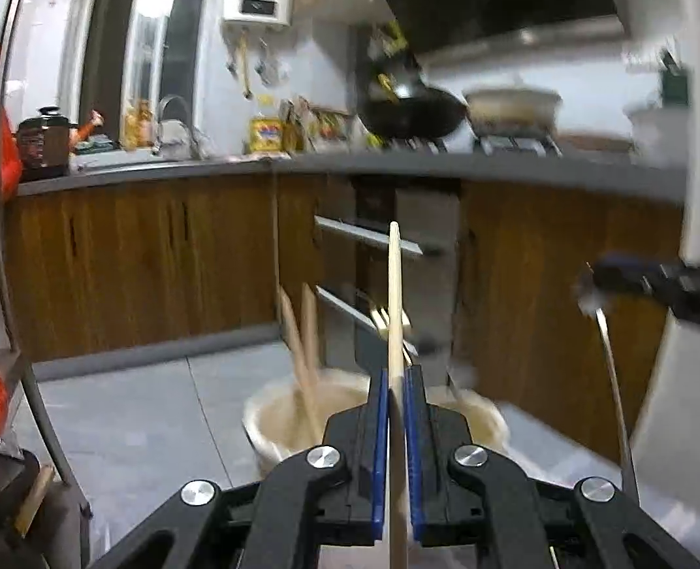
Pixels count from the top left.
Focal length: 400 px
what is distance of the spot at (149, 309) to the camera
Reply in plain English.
The spot at (149, 309) has a depth from the camera of 145.5 cm.
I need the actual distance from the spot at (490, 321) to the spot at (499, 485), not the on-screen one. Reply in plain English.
From the spot at (490, 321) to the spot at (499, 485) it is 63.3 cm.
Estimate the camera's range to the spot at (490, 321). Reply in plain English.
The distance between the camera and the spot at (490, 321) comes out to 66.2 cm.
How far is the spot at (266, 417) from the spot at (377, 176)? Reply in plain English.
distance from the spot at (266, 417) to the spot at (377, 176) is roughly 79.9 cm
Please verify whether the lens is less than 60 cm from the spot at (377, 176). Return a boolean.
false
